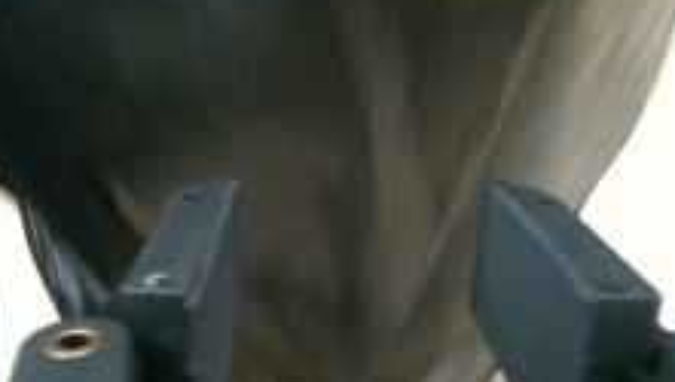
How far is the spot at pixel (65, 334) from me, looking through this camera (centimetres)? Its depth is about 7 centimetres.
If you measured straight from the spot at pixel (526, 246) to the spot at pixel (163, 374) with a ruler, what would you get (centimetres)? Just about 5 centimetres.
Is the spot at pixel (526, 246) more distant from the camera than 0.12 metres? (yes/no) No.
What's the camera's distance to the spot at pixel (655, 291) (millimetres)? Maybe 72 millimetres.
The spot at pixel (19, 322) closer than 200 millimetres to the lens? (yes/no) No.
